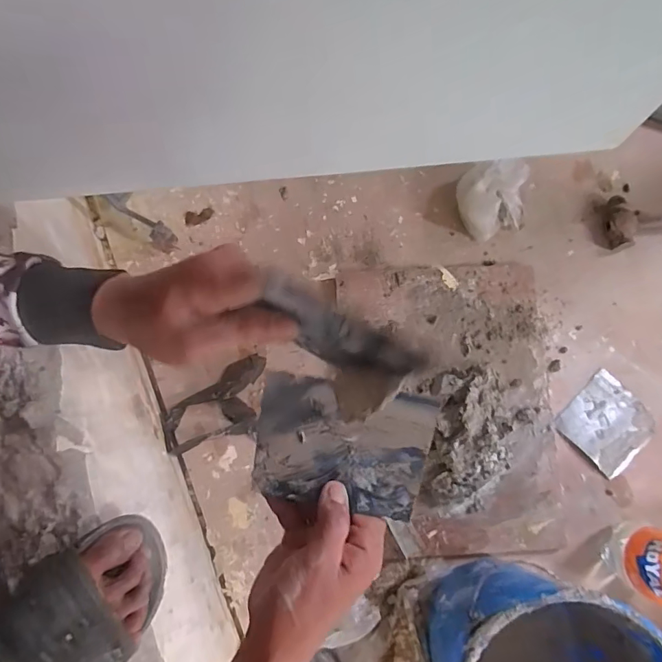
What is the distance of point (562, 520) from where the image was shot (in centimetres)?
70.4

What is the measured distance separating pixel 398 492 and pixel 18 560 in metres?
0.410

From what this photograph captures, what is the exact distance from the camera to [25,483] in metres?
0.473

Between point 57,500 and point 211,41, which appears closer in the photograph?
point 211,41

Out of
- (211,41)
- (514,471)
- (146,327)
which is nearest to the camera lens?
(146,327)

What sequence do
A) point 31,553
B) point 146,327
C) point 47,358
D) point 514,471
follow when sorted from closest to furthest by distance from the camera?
point 146,327 → point 31,553 → point 47,358 → point 514,471

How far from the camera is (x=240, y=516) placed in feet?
2.353

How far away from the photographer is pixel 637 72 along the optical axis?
0.402 meters

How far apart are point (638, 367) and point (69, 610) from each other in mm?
896

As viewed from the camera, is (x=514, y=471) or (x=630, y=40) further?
(x=514, y=471)

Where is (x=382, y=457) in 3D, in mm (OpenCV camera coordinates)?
(41, 98, 342)

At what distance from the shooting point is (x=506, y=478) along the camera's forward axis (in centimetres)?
72.4

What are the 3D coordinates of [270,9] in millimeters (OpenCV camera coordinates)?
(-47, -250, 345)

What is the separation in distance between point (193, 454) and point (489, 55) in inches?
26.67

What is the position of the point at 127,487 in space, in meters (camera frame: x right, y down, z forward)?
(-0.257, 0.198, 0.556)

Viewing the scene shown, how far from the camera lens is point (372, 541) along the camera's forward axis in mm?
309

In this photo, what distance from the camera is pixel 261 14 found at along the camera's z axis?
348 millimetres

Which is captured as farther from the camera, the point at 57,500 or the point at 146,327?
the point at 57,500

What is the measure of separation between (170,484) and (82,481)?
0.209 meters

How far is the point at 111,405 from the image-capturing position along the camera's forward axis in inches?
24.03

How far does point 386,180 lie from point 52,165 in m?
0.566

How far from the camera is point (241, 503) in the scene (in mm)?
723

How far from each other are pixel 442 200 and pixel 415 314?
23.3 centimetres
